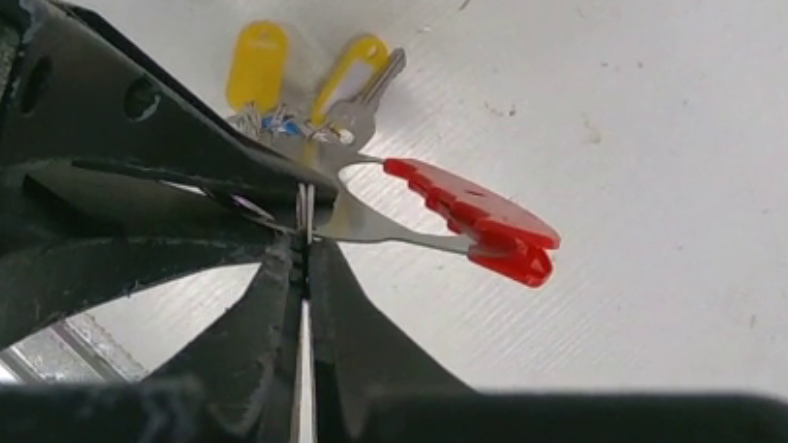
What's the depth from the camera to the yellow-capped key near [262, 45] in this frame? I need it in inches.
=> Close to 13.1 inches.
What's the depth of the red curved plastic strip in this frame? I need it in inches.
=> Close to 7.5 inches.
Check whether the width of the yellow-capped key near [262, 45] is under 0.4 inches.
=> no
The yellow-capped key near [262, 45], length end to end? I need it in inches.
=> I'd say 1.5 inches.
